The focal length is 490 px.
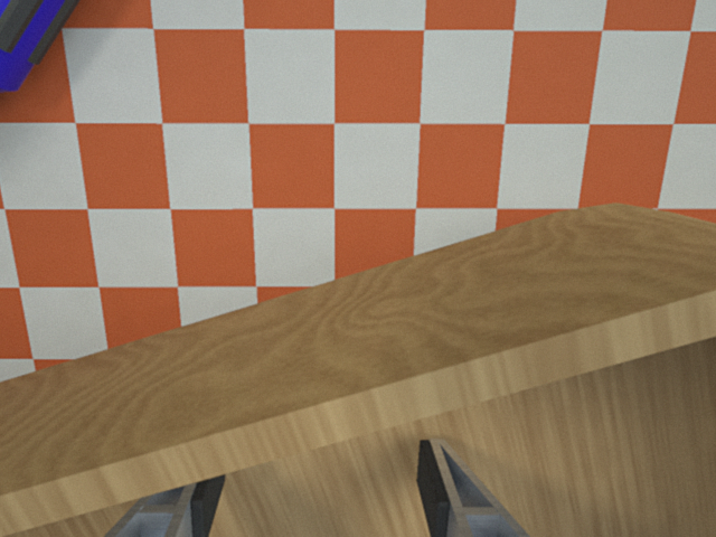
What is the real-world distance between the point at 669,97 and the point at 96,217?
128mm

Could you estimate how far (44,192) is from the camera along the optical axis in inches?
4.14

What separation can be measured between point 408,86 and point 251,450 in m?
0.078

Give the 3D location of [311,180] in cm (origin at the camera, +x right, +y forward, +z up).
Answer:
(-1.0, 10.8, 2.0)

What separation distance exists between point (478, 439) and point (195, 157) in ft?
0.318

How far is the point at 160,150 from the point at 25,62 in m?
0.028

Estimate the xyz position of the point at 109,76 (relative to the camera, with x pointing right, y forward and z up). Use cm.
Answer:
(-5.2, 10.0, 4.0)

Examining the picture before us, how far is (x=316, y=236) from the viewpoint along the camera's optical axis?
11.2 centimetres

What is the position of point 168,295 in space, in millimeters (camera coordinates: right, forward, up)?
(-45, 114, -6)

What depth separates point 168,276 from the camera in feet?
0.368

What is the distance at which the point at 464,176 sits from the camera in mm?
110

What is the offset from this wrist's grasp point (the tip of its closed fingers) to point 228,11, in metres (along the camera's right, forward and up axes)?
(-0.017, -0.022, 0.099)

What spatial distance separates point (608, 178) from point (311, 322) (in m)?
0.074

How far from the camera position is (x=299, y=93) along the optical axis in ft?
0.337

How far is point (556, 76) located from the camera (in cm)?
10.5

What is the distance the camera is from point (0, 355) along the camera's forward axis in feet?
0.378

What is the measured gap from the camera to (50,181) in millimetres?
105

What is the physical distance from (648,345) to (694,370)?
75 millimetres

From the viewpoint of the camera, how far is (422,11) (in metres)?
0.100
